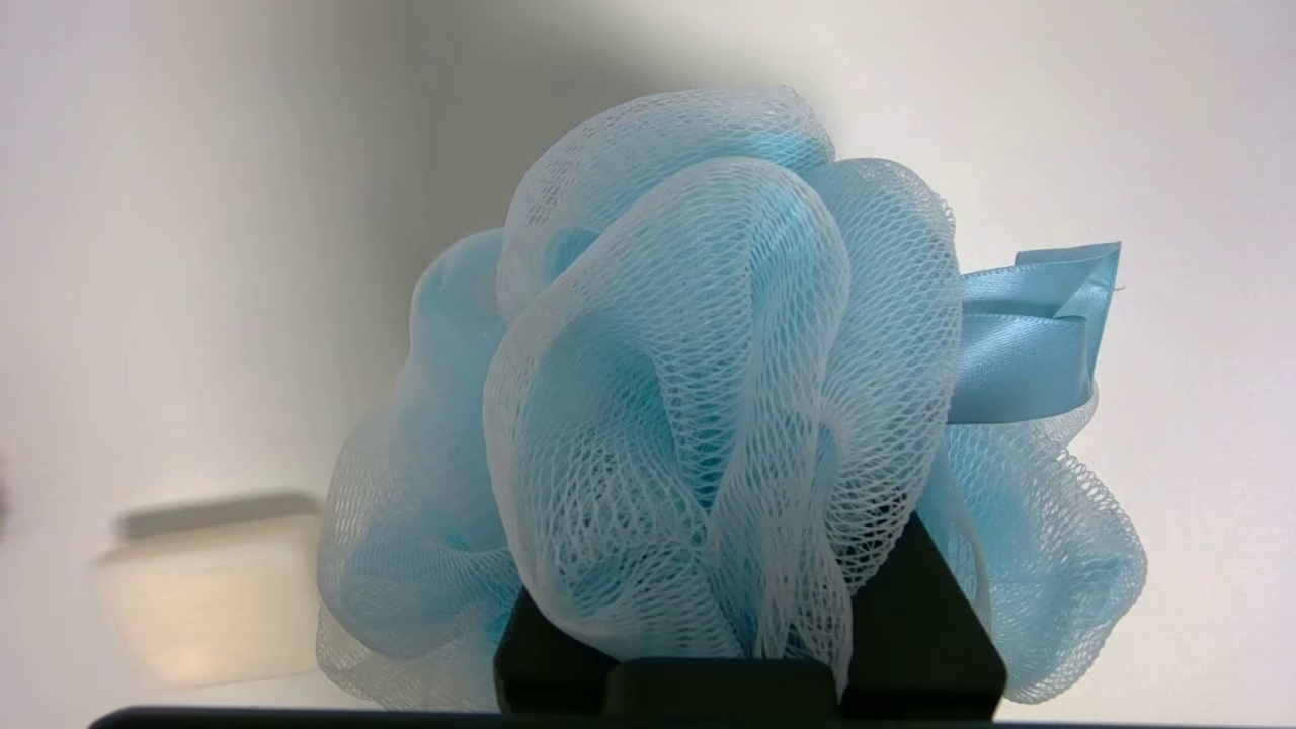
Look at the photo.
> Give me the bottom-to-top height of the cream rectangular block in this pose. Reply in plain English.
It stands 2.6cm high.
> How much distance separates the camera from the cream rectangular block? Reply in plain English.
It's about 25.4cm away.
